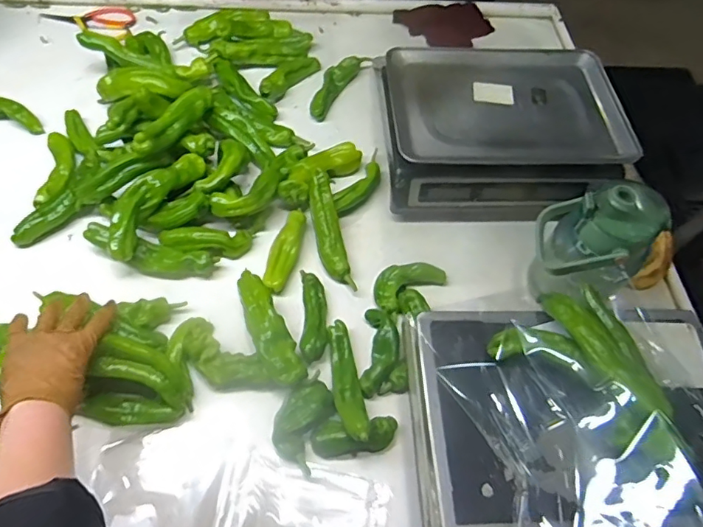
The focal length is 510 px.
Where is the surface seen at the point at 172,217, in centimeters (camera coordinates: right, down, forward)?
(-24.5, -6.3, 69.0)

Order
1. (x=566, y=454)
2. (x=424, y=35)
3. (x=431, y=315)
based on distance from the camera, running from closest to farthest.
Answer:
1. (x=566, y=454)
2. (x=431, y=315)
3. (x=424, y=35)

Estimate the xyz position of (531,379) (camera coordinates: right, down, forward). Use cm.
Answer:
(18.6, 12.0, 53.7)

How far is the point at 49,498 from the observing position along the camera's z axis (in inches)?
12.39

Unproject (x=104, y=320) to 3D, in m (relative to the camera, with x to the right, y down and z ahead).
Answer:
(-0.274, 0.064, 0.556)

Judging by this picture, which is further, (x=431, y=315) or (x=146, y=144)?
(x=146, y=144)

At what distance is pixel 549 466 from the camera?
1.661 ft

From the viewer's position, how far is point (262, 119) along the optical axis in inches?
32.59

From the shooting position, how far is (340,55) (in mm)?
990

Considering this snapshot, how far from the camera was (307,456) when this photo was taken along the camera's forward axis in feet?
1.913

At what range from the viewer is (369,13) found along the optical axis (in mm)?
1020

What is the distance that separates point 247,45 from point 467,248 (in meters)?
0.515

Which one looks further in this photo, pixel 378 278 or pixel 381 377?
pixel 378 278

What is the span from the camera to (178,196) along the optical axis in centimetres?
71.9

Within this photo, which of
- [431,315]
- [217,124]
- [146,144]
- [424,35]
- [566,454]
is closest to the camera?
[566,454]

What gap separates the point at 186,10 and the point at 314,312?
69.1 centimetres

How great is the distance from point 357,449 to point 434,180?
0.367 metres

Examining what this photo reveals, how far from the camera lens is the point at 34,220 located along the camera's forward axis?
0.687 m

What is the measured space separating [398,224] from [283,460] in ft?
1.199

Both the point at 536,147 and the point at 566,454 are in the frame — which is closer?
the point at 566,454

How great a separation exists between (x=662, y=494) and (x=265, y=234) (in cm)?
54.8

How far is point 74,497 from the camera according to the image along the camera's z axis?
13.04 inches

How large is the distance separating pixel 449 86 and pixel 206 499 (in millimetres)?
648
